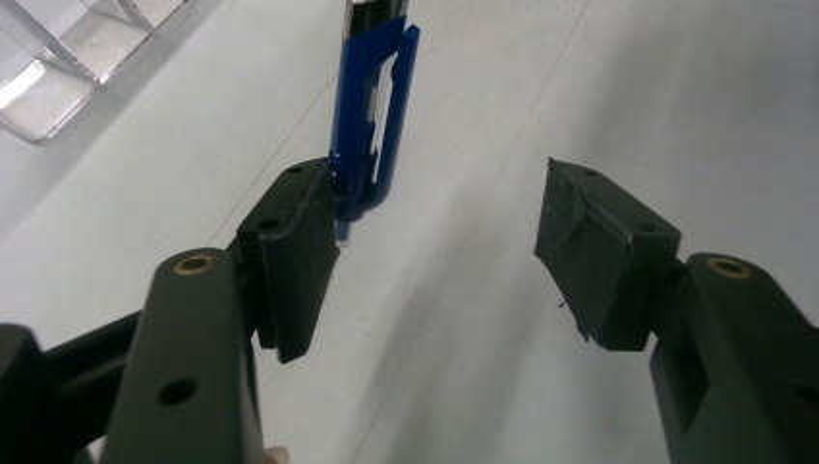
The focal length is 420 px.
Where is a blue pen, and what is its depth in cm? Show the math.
Pixel: (379, 37)
Opposite edges: (335, 117), (403, 125)
Size in pixels = sqrt((403 - 335)^2 + (125 - 117)^2) = 68 px
Actual size ≈ 1.6 cm
Depth = focal length * actual size / size in pixels = 420 * 1.6 / 68 = 9.9 cm
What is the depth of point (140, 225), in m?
0.176
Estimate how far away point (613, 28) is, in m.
0.189
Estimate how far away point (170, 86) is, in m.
0.212
